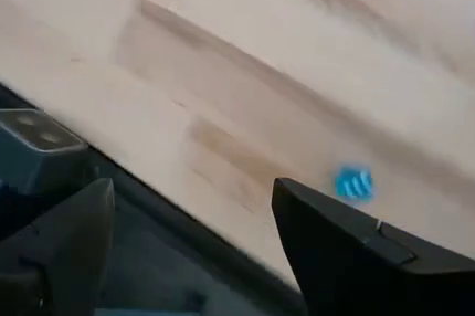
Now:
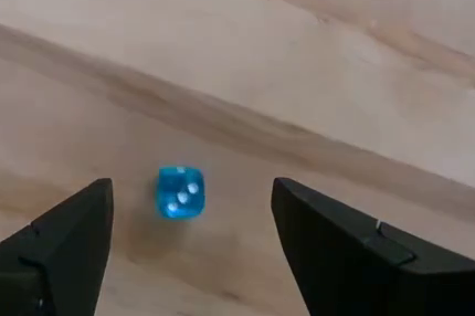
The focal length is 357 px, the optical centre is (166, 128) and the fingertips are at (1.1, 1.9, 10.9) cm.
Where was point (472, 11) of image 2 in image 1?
out of view
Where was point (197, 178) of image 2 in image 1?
[370, 176]
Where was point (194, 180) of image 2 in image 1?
[368, 177]
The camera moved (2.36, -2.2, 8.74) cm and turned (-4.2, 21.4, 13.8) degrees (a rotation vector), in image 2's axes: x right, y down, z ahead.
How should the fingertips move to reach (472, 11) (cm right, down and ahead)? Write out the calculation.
Same point in image 1: out of view, so can't triangulate
Depth ≈ 13.4 cm
Right of the camera ≈ 11.7 cm
Down from the camera ≈ -4.4 cm
From the fingertips = (right, down, depth) - fingertips = (11.7, -4.4, 13.4) - (1.1, 1.9, 10.9) = (10.6, -6.3, 2.5) cm
Would closing now pinch that exact spot? no
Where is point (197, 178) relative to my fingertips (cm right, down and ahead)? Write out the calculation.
Same point in image 1: (370, 176)
Lens distortion: small
Without the rotation = (370, 176) rotated by (4.2, -21.4, -13.8) degrees = (221, 116)
Shift in y = 116 - 178 = -62 px
Pixels from centre = 116 - 128 = -12 px
Depth = (focal length · move down - pixels from centre · move ahead) / shift = (357 · (-2.2) - (-12) · 8.74) / (-62) = (-785.4 - (-104.88)) / (-62) = -680.52 / (-62) = 11.0 cm
Right of the camera = (x - centre x) · depth / focal length = (197 - 166) · 11.0 / 357 = 1.0 cm
Down from the camera = (y - centre y) · depth / focal length = (178 - 128) · 11.0 / 357 = 1.5 cm
From the fingertips = (right, down, depth) - fingertips = (1.0, 1.5, 11.0) - (1.1, 1.9, 10.9) = (-0.1, -0.4, 0.1) cm
Would closing now pinch that exact spot? yes
